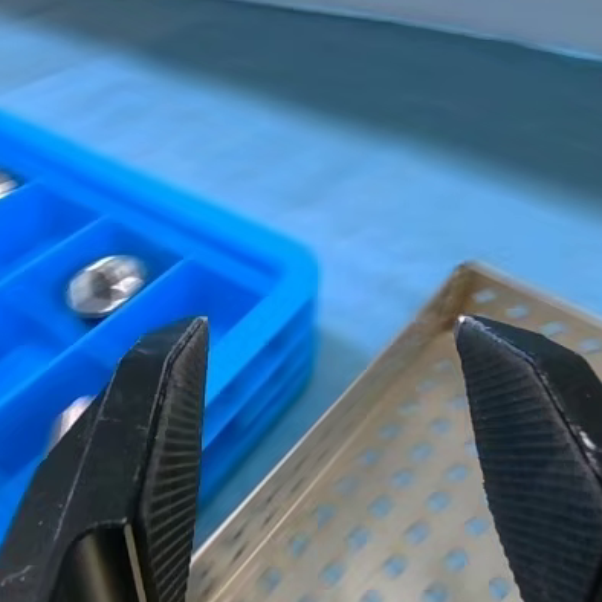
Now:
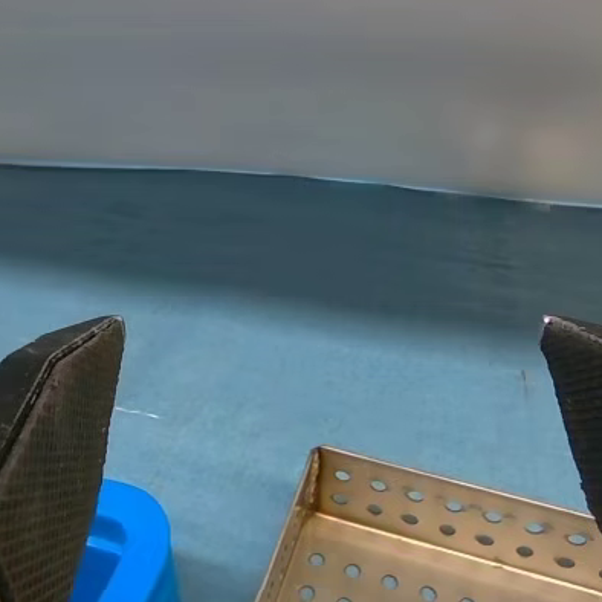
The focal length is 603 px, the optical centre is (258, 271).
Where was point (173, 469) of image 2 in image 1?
[331, 267]
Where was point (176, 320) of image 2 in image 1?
[361, 153]
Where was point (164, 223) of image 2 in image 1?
[368, 69]
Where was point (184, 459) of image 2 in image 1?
[342, 261]
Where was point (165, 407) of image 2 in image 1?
[335, 219]
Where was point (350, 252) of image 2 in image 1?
[554, 123]
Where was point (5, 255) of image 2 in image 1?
[219, 76]
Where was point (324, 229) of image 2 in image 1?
[532, 98]
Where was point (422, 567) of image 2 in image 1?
hidden
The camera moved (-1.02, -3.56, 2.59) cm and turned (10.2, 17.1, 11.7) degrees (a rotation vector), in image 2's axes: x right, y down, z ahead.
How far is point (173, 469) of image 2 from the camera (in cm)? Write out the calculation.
Same point in image 1: (331, 267)
Lens distortion: small
Without the rotation = (331, 267) rotated by (-10.2, -17.1, -11.7) degrees = (159, 379)
Parallax in y = 379 − 469 = -90 px
Pixels from centre = 379 − 271 = 108 px
Depth = (focal length × move down − pixels from centre × move ahead) ÷ parallax = (603 × (-3.56) − 108 × 2.59) ÷ (-90) = (-2146.68 − 279.72) ÷ (-90) = -2426.4 ÷ (-90) = 27.0 cm
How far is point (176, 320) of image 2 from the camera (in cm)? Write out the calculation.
Same point in image 1: (361, 153)
Lens distortion: small
Without the rotation = (361, 153) rotated by (-10.2, -17.1, -11.7) degrees = (165, 262)
Parallax in y = 262 − 320 = -58 px
Pixels from centre = 262 − 271 = -9 px
Depth = (focal length × move down − pixels from centre × move ahead) ÷ parallax = (603 × (-3.56) − (-9) × 2.59) ÷ (-58) = (-2146.68 − (-23.31)) ÷ (-58) = -2123.37 ÷ (-58) = 36.6 cm
